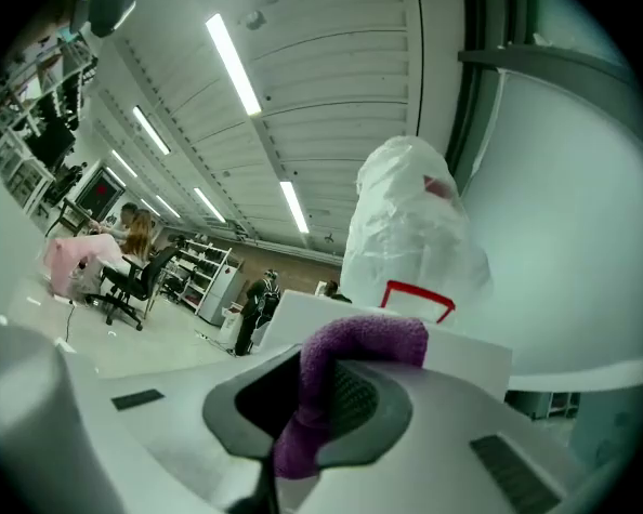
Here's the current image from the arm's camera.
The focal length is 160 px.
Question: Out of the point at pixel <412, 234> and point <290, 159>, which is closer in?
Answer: the point at pixel <412, 234>

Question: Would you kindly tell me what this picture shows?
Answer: A wrist-camera view of a gripper with a purple fabric item at a white surface, with a white plastic bag nearby and people seated in a large workshop-like room behind.

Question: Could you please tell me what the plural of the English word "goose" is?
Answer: Geese

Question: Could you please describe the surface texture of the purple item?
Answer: Soft and fuzzy

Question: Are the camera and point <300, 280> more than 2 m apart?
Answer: yes

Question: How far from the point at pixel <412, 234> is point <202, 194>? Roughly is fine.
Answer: 4.3 m

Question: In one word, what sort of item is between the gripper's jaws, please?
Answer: Cloth

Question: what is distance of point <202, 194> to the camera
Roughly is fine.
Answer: 3.1 m

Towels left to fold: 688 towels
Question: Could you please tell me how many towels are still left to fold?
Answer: 688 towels

